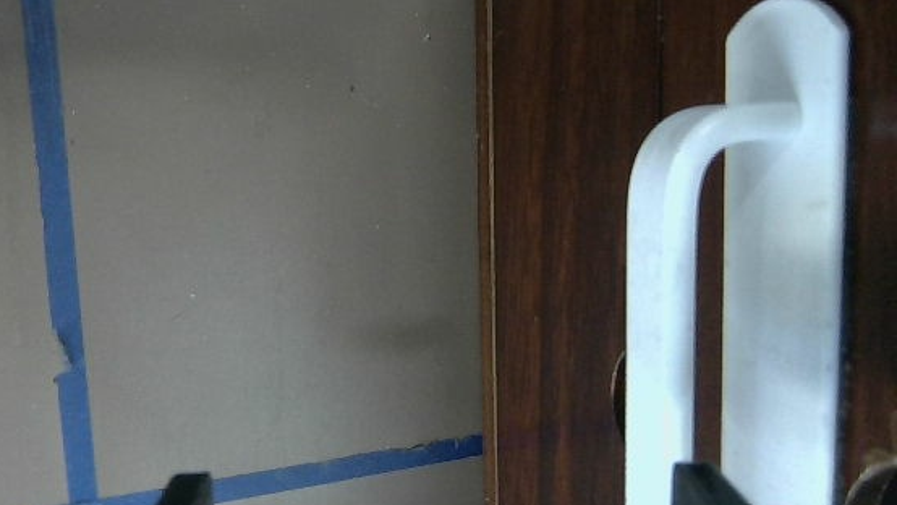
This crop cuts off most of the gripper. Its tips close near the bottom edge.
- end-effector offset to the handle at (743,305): 6.5 cm right, 3.8 cm up, 0.2 cm forward
